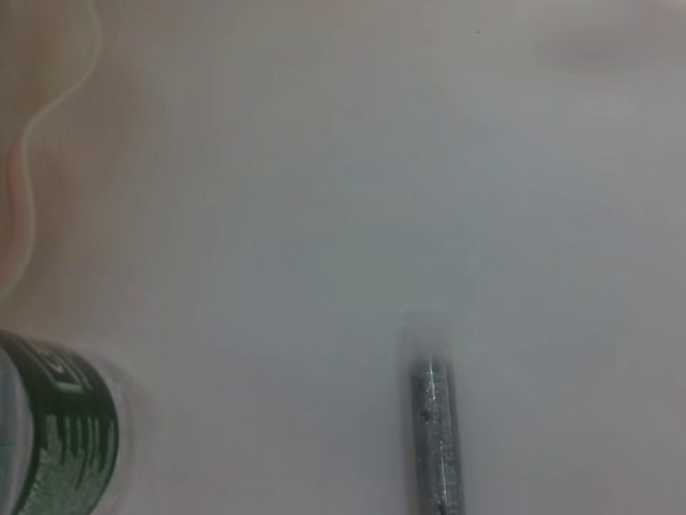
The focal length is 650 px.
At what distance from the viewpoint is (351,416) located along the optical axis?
0.221 m

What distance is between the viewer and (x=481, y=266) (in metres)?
0.232

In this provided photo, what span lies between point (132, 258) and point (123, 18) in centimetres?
9.9

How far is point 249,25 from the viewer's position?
260 mm

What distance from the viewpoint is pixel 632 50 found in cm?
25.1

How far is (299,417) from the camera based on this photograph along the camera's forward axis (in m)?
0.221

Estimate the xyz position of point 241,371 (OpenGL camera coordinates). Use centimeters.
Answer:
(-3.3, -3.8, -22.6)

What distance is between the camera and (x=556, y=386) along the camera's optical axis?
0.221 meters

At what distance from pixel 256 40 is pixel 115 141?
6.7cm

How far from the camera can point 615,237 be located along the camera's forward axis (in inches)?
9.18

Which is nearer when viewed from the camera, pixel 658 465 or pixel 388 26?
pixel 658 465

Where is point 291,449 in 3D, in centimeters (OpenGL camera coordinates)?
(-1.5, -6.3, -21.9)

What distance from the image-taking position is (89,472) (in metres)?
0.176

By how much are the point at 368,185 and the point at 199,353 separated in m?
0.086

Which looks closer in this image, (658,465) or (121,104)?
(658,465)

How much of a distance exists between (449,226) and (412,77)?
0.200ft

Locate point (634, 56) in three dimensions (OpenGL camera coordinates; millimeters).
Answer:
(113, 78, -251)

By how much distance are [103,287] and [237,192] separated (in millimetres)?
58

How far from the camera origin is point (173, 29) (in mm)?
260

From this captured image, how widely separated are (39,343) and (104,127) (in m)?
0.100
